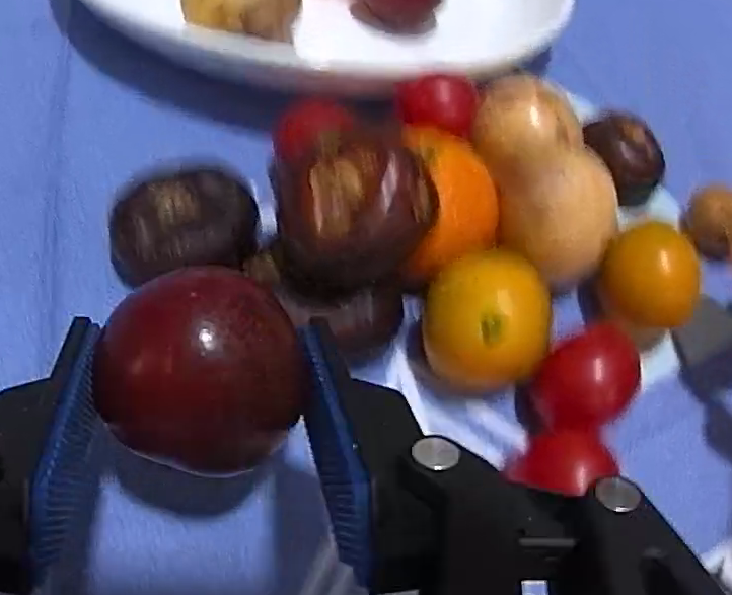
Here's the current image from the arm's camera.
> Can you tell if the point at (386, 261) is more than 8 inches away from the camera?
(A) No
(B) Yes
(A) No
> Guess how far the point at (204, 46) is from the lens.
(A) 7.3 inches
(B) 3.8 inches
(A) 7.3 inches
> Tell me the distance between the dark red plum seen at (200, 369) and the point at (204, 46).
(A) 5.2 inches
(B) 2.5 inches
(A) 5.2 inches
